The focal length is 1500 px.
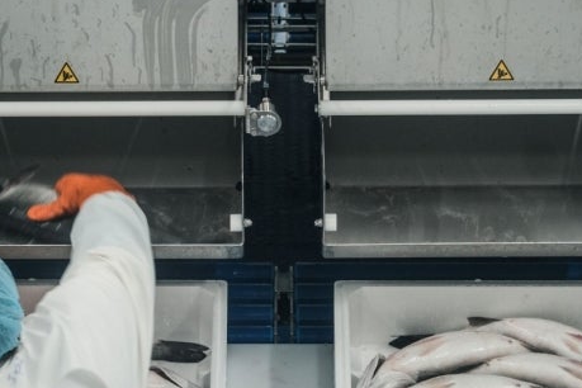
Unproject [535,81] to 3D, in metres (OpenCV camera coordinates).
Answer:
(0.59, -0.27, 3.62)

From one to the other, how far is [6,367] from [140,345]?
0.99 feet

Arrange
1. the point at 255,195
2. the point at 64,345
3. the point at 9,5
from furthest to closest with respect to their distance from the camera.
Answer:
1. the point at 255,195
2. the point at 9,5
3. the point at 64,345

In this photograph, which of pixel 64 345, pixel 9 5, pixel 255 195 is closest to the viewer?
pixel 64 345

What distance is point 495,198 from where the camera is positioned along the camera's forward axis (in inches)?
151

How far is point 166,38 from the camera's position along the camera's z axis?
11.8 ft

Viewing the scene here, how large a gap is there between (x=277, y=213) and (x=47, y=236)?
2.37 feet

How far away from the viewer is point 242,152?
377 centimetres

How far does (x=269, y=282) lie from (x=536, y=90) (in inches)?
35.0

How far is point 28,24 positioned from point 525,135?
1321mm

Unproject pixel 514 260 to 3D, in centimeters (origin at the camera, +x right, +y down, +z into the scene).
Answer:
(60, 18, 407)

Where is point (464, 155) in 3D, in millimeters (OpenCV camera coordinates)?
(454, -101, 3931)

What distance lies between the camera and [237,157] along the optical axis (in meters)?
3.90

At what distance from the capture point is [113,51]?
3588mm

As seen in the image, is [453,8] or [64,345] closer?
[64,345]

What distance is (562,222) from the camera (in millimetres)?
3786

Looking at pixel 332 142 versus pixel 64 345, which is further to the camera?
pixel 332 142

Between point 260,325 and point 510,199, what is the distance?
73 centimetres

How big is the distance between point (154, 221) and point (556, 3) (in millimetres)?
1122

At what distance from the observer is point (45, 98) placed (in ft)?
12.2

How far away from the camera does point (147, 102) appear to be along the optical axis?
3.54 m

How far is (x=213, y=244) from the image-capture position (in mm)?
3704
